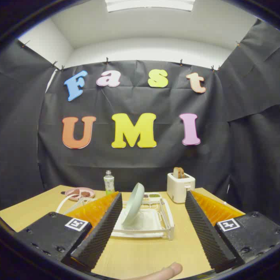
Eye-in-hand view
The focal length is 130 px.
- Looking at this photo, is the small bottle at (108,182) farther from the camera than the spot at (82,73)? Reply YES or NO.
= NO
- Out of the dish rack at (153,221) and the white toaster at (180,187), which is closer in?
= dish rack
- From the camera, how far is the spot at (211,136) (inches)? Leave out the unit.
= 39.7
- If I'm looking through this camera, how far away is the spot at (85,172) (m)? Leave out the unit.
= 0.931
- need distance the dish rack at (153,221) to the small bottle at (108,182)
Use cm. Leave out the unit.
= 36.5
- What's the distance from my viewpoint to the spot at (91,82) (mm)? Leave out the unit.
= 1025
